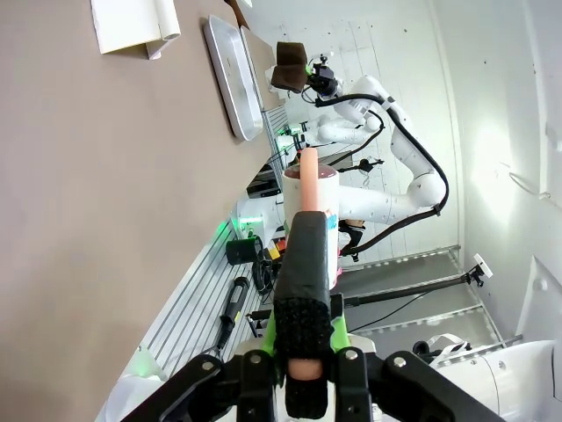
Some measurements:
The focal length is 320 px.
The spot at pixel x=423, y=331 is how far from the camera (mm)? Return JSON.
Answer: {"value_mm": 3185}
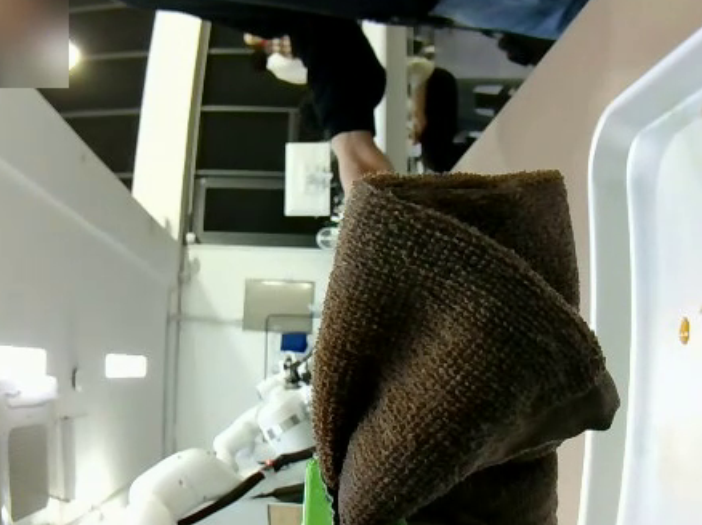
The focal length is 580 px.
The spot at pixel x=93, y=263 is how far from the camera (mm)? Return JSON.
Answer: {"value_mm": 3689}
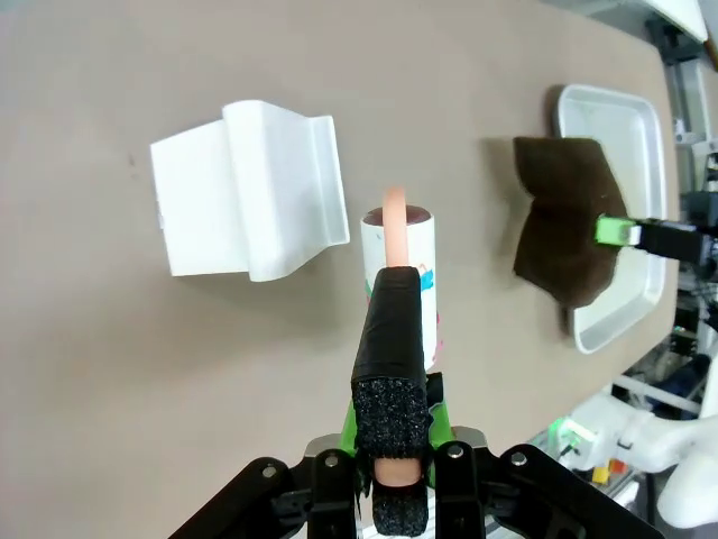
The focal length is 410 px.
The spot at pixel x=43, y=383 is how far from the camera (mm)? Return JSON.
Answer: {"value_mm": 258}
